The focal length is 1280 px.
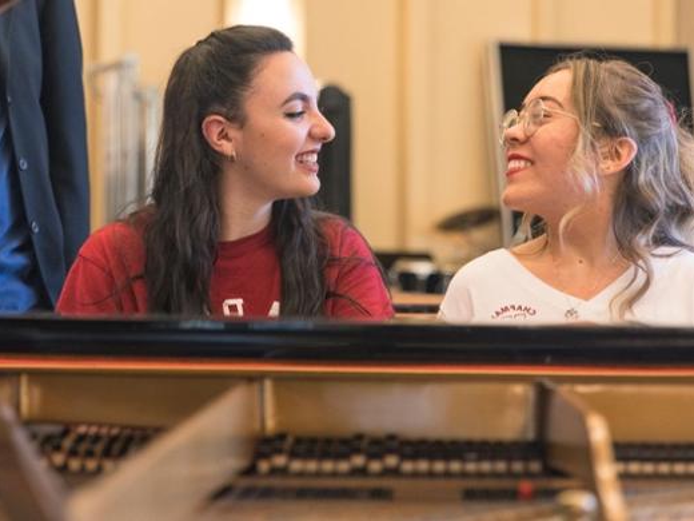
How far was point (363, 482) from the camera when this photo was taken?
1.49m

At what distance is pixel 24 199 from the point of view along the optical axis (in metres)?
2.74

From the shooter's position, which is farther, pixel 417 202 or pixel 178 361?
pixel 417 202

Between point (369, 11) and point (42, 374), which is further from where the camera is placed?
point (369, 11)

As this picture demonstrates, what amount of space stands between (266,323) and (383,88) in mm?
4622

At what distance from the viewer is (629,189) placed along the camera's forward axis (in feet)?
7.76

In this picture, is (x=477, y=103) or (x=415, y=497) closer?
(x=415, y=497)

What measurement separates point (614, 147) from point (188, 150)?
31.6 inches

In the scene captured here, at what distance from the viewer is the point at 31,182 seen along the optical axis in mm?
2750

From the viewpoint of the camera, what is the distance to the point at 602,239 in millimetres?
2328

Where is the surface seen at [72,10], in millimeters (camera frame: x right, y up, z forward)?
(-633, 577, 2958)

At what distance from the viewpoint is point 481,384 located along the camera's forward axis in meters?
1.56

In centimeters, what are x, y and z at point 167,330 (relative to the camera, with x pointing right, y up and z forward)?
(-21, -8, 152)

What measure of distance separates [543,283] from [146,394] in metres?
0.95

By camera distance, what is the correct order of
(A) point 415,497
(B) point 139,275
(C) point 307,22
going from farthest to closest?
1. (C) point 307,22
2. (B) point 139,275
3. (A) point 415,497

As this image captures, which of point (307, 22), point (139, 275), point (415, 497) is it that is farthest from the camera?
point (307, 22)

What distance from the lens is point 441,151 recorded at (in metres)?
6.14

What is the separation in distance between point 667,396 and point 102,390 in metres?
0.70

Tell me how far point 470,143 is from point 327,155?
2.96ft

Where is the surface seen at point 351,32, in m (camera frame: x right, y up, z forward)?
(0.02, 1.07, 6.02)

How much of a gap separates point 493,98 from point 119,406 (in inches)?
183

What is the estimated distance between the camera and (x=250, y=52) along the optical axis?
2.47 m

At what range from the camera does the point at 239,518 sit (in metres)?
1.38
